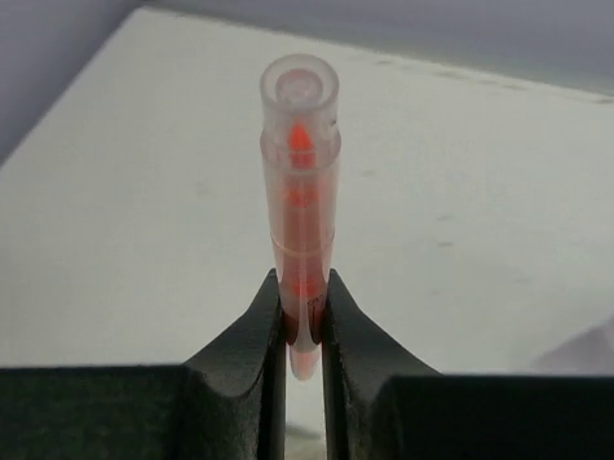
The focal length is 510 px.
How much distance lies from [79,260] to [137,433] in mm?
571

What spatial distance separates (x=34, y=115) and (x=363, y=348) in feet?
2.53

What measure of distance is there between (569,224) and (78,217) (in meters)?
0.51

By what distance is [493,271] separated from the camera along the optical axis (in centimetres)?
43.2

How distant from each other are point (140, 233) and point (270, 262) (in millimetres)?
158

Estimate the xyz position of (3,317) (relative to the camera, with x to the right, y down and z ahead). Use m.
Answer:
(-0.322, 0.092, 0.540)

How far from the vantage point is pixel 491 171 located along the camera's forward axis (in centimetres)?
47.7

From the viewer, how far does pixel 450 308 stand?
42.7 centimetres

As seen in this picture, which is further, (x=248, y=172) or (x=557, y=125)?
(x=248, y=172)

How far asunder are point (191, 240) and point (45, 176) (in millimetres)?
243

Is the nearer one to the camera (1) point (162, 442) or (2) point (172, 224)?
(1) point (162, 442)

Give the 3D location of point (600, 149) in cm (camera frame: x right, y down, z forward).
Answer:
(27.0, -7.4, 46.0)

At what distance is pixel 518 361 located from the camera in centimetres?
39.4

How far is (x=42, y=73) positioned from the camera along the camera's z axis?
0.72 m

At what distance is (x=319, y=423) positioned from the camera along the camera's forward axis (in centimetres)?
40.9

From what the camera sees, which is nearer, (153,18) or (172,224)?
(172,224)

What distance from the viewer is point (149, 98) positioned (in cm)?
65.1

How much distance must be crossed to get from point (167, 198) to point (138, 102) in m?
0.17

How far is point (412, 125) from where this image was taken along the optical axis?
526 mm

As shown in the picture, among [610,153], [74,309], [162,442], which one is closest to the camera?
[162,442]

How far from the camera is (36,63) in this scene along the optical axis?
70.8 centimetres

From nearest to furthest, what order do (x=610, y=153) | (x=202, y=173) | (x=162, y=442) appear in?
(x=162, y=442)
(x=610, y=153)
(x=202, y=173)

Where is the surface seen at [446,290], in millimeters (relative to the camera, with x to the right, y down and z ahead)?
(119, 51, 435)
